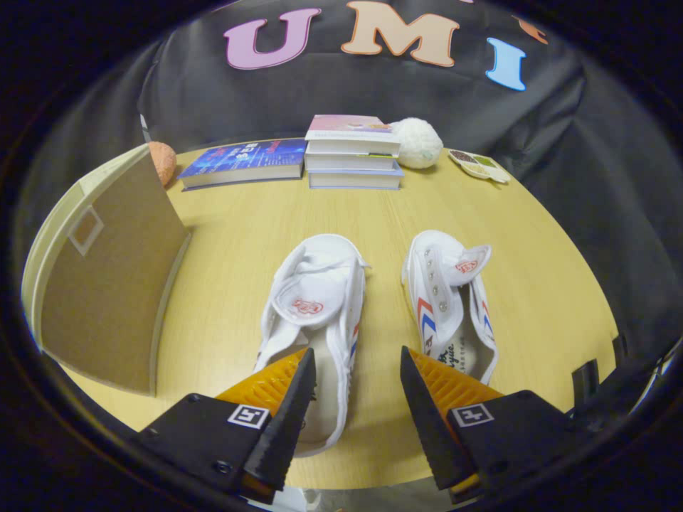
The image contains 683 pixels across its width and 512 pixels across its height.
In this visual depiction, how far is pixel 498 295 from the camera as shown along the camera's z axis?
233 millimetres

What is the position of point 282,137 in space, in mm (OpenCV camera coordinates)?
(-202, -446, 661)

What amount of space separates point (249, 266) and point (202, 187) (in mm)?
273

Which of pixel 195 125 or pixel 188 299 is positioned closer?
pixel 188 299

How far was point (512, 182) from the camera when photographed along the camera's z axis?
50.6 cm

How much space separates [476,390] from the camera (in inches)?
3.03

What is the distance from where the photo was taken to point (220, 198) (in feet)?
1.236

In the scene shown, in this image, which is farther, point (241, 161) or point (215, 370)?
point (241, 161)

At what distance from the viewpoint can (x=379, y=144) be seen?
1.131 ft

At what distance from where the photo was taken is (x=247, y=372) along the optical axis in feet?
0.569

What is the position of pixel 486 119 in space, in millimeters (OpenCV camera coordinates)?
(476, -552, 551)

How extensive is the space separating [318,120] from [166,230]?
39.8cm

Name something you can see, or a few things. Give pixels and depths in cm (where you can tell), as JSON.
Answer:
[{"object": "white fluffy ball", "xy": [417, 142], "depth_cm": 39.1}, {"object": "storage box", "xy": [110, 277]}, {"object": "small packet", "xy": [479, 165], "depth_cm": 50.3}, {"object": "wooden table", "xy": [388, 213], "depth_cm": 35.2}, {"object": "blue book", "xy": [245, 162], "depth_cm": 39.7}, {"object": "orange ball", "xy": [163, 162]}]

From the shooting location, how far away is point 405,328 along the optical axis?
211 millimetres

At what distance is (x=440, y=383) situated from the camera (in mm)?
91

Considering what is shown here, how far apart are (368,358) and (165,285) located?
9.99 inches

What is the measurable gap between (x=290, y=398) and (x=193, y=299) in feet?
0.696

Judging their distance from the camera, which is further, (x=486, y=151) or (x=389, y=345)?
(x=486, y=151)
